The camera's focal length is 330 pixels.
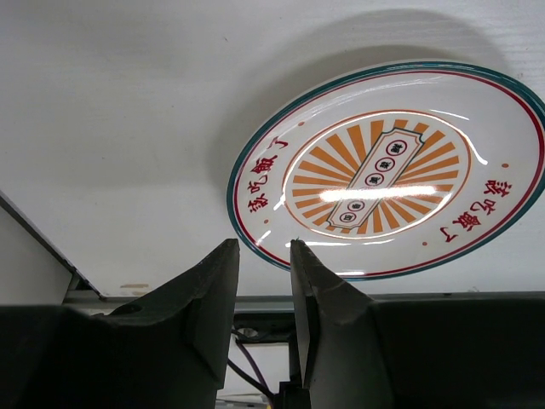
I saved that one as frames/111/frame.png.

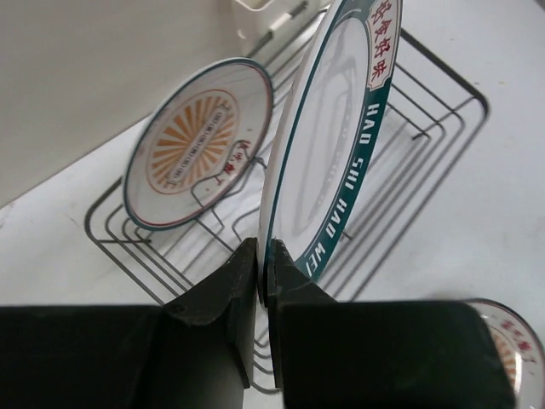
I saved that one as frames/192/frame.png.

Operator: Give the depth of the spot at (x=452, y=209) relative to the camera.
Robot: 47.7 cm
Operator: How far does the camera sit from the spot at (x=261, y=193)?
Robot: 44.6 cm
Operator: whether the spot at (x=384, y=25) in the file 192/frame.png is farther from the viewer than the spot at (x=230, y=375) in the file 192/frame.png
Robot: Yes
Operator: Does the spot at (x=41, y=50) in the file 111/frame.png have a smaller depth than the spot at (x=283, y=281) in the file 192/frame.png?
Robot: No
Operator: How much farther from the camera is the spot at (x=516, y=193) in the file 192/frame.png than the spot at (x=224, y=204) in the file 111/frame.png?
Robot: 24.1 cm
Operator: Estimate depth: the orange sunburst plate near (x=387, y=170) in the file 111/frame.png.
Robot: 22.3 cm
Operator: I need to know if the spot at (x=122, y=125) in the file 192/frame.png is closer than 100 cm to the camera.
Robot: Yes
